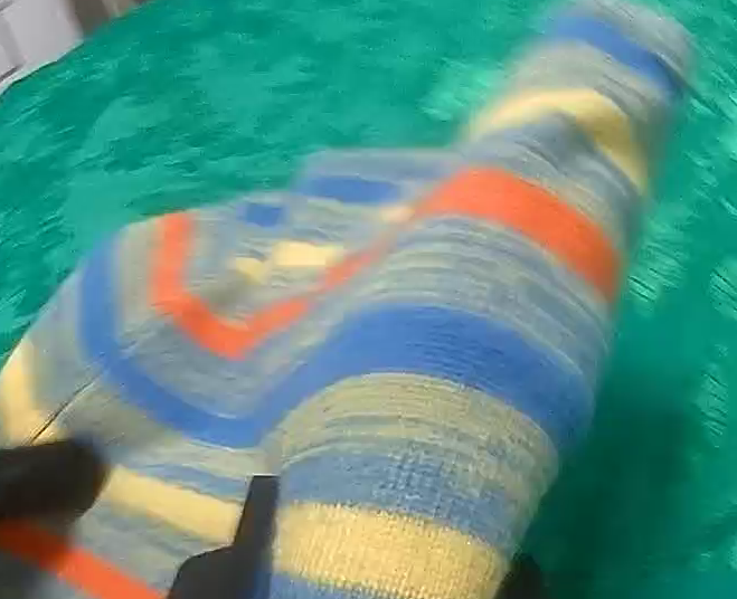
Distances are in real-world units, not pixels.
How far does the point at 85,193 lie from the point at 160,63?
0.283m

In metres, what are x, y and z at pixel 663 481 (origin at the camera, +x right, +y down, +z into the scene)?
(0.094, 0.057, 0.199)

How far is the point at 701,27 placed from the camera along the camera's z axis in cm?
46.3

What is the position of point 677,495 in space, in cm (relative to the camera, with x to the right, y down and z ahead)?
(9.7, 6.1, 19.4)

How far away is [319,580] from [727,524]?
0.157 metres

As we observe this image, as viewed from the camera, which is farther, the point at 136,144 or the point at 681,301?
the point at 136,144

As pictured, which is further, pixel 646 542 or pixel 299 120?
pixel 299 120

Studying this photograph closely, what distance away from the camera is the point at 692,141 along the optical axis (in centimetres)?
34.3

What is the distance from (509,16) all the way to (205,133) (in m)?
0.281

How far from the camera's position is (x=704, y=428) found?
210mm

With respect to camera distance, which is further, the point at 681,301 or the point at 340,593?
the point at 681,301

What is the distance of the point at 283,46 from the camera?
24.52 inches

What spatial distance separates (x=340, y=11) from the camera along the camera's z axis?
675 mm

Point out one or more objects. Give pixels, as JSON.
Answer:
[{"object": "garment", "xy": [400, 335]}]

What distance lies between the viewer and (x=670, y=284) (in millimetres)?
265

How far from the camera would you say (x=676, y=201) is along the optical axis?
0.305 meters

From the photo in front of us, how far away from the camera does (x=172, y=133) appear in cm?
51.5

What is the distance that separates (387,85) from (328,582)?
451 millimetres
